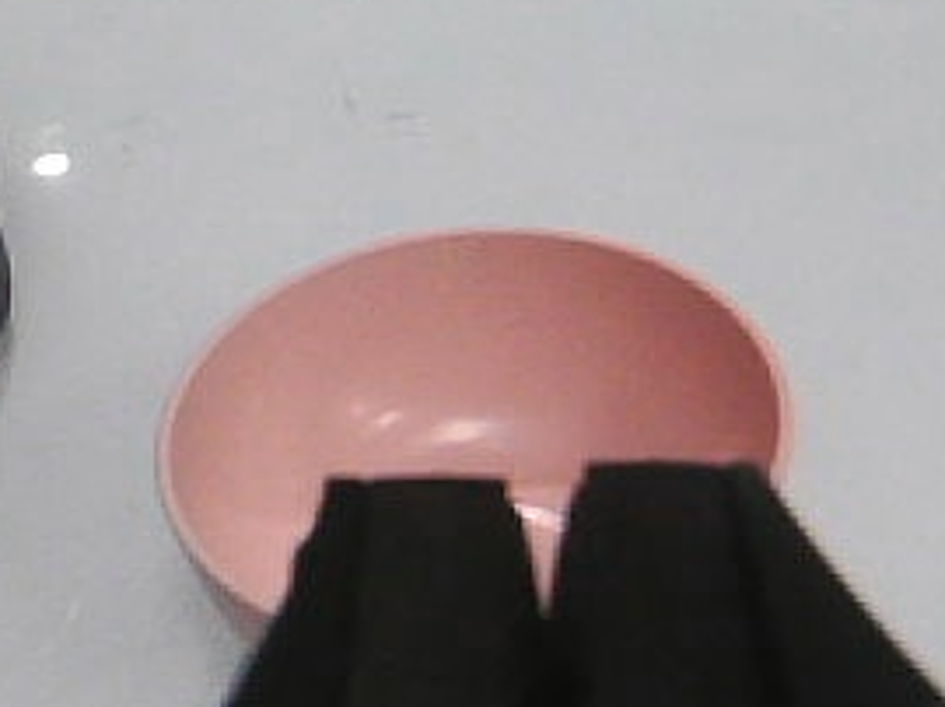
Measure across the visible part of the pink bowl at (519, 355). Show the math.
Real size ≈ 13.5 cm
Edge pixels: (159, 446), (778, 378)
Size in the image = √((778 - 159)² + (446 - 378)²) = 623 px
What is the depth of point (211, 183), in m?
0.558
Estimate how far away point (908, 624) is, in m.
0.386
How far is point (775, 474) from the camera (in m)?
0.362
